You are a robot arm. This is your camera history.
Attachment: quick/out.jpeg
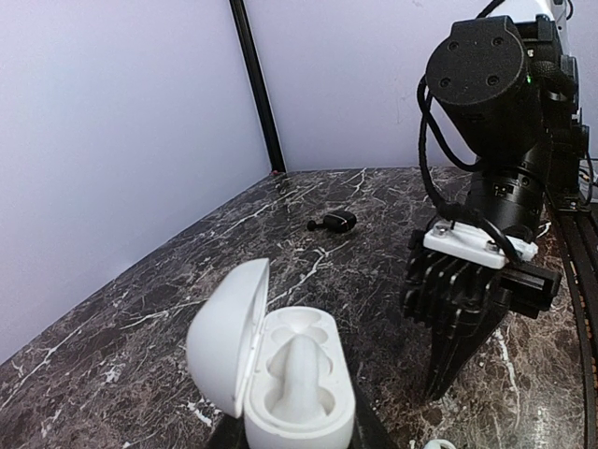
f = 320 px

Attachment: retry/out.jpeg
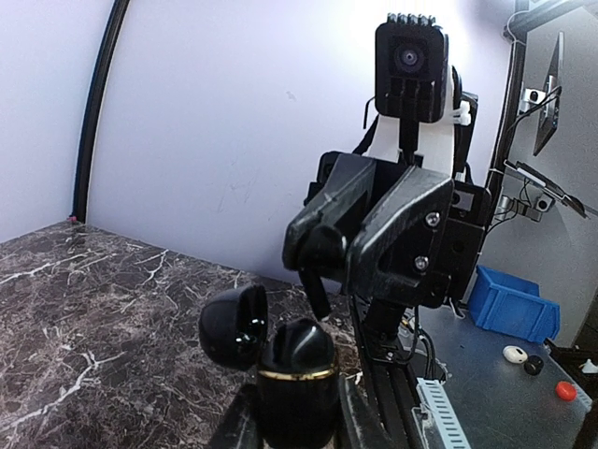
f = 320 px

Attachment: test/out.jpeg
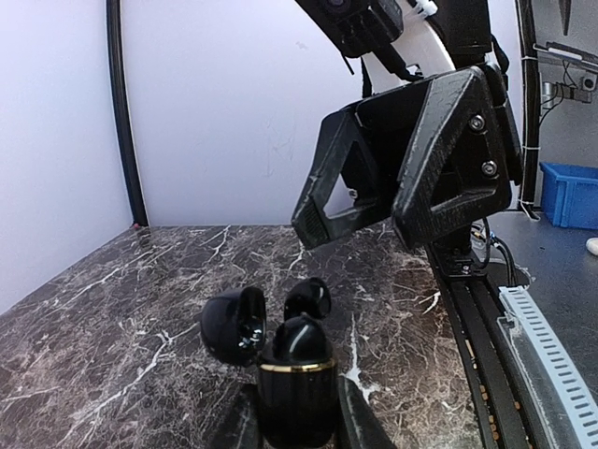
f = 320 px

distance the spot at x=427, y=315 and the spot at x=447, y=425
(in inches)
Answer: roughly 6.3 inches
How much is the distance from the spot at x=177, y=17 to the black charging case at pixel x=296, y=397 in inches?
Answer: roughly 33.6 inches
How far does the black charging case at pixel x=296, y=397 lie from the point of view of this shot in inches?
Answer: roughly 2.7 inches
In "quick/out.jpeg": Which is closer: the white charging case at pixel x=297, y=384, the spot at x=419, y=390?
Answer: the white charging case at pixel x=297, y=384
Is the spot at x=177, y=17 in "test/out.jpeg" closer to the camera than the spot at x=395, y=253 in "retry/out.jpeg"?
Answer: nope
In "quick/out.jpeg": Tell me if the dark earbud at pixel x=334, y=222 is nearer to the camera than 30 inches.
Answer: yep
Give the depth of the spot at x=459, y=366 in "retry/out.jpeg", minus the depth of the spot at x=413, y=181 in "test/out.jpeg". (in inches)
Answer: 14.5 inches
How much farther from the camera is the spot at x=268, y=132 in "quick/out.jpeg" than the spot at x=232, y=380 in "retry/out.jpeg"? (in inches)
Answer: 24.1 inches
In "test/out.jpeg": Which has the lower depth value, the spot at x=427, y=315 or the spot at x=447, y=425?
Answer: the spot at x=447, y=425
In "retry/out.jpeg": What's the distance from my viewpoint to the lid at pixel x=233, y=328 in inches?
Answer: roughly 3.0 inches
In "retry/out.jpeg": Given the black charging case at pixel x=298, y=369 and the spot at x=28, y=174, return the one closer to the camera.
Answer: the black charging case at pixel x=298, y=369
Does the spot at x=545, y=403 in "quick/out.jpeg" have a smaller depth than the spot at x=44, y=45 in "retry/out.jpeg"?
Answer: yep
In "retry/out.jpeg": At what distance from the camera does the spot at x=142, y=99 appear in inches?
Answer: roughly 27.2 inches
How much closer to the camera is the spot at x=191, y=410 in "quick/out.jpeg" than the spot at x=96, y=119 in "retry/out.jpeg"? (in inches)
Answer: 24.3 inches
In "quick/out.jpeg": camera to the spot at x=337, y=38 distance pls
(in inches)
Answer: roughly 28.8 inches
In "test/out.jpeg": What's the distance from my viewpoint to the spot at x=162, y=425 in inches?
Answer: roughly 9.2 inches
